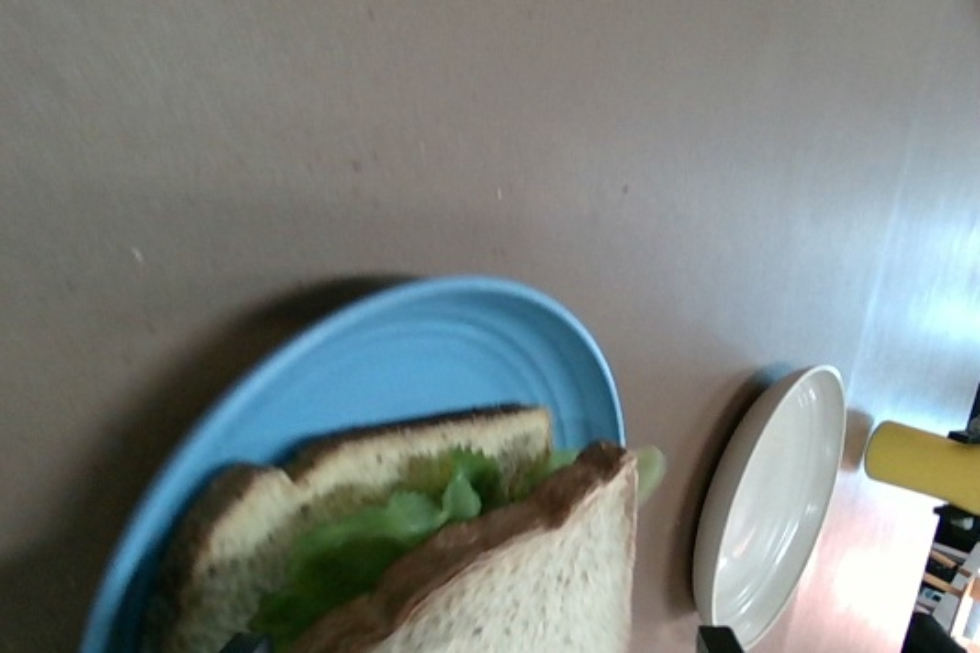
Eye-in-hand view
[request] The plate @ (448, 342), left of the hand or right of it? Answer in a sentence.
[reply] Relative to the gripper, the plate @ (448, 342) is on the left.
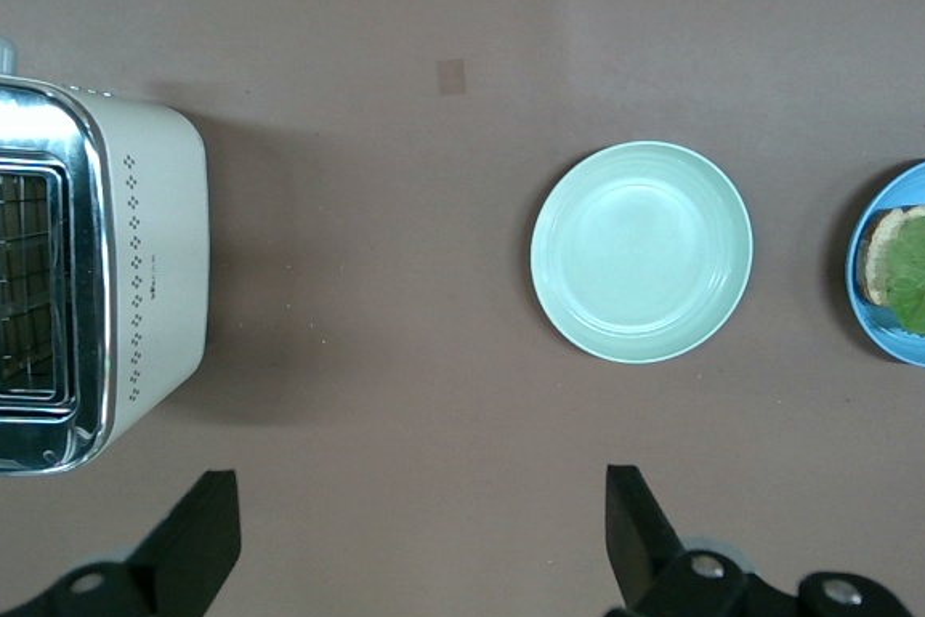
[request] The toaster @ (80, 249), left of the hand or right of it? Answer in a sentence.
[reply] Relative to the gripper, the toaster @ (80, 249) is on the left.
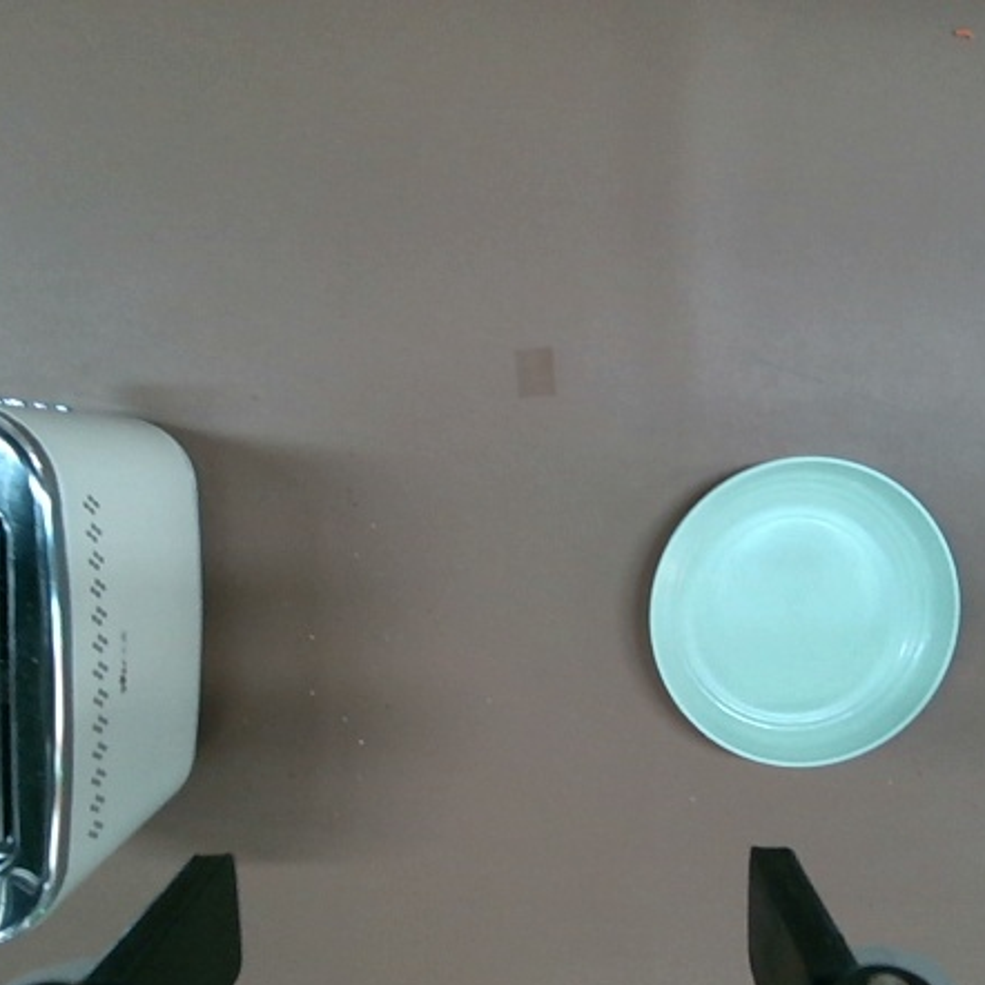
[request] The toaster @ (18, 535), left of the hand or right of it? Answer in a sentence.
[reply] Relative to the gripper, the toaster @ (18, 535) is on the left.
